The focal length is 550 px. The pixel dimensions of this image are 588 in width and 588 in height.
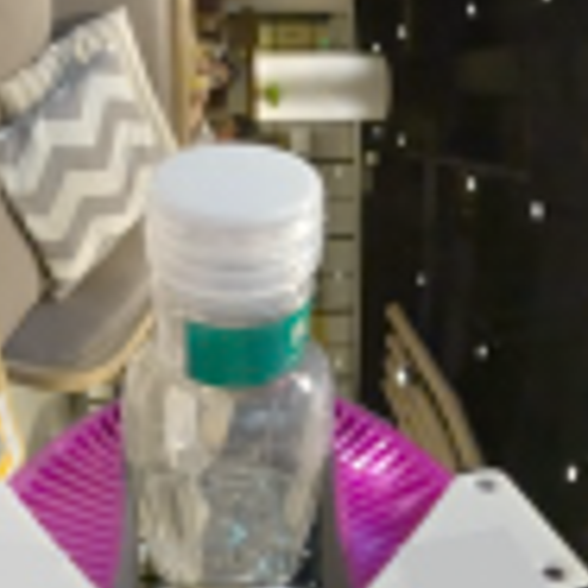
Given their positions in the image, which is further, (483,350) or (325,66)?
(325,66)

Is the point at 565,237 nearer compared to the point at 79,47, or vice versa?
the point at 79,47

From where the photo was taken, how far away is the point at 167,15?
121.5 centimetres

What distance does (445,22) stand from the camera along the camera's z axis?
14.118 feet

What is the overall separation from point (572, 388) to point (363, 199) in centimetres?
361.4

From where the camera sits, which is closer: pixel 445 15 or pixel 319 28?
pixel 445 15

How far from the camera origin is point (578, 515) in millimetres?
2936

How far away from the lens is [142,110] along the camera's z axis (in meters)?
1.174

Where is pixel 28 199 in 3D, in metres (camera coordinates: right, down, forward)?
(-0.525, -0.175, 0.998)

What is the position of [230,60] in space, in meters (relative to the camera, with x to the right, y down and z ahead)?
(-0.485, -1.857, 4.123)

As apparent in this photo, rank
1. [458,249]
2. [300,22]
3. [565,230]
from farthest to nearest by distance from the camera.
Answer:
[300,22], [458,249], [565,230]

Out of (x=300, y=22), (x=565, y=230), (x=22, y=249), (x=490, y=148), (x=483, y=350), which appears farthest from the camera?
(x=300, y=22)

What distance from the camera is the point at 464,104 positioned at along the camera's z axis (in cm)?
425.5

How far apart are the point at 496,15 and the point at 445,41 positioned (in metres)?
0.988

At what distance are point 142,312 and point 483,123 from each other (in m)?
3.596

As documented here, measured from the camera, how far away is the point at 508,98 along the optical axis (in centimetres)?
358.2

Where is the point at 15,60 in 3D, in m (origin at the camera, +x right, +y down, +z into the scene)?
(-0.569, -0.465, 0.958)

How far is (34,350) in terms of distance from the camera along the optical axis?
1033 millimetres

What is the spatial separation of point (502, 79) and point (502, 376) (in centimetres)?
219.8

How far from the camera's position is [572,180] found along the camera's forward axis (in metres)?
3.036

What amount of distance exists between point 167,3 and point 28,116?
497 millimetres

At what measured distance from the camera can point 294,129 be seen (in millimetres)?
5993

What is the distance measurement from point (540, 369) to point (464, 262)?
1363 mm
